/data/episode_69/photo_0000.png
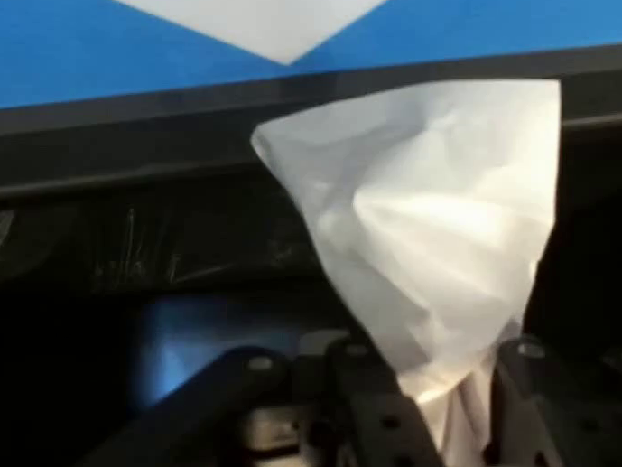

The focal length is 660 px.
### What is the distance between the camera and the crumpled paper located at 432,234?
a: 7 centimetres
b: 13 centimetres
b

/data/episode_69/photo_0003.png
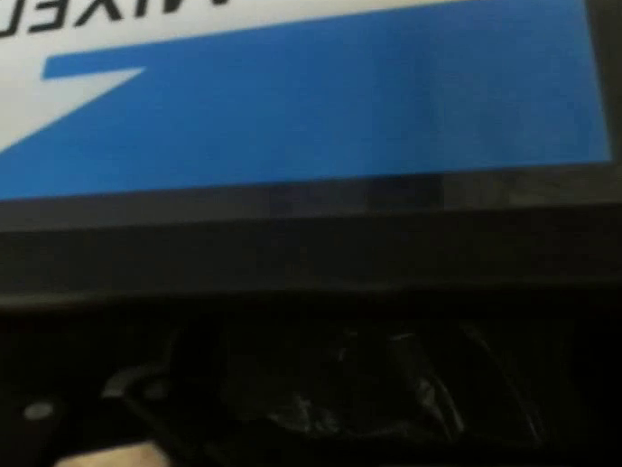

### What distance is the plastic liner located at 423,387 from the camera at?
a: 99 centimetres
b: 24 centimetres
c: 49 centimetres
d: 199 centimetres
c

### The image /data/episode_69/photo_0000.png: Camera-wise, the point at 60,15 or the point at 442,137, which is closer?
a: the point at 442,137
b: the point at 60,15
a

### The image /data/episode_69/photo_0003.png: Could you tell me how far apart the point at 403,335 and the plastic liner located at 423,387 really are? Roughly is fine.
4 centimetres

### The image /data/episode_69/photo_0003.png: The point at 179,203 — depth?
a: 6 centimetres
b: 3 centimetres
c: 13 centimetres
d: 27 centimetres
c

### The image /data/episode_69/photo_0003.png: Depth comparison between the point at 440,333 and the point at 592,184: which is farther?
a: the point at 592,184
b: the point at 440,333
b

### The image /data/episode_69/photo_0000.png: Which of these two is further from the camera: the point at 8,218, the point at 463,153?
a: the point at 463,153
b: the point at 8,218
b

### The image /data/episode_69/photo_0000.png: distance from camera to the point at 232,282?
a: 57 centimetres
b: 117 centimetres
a

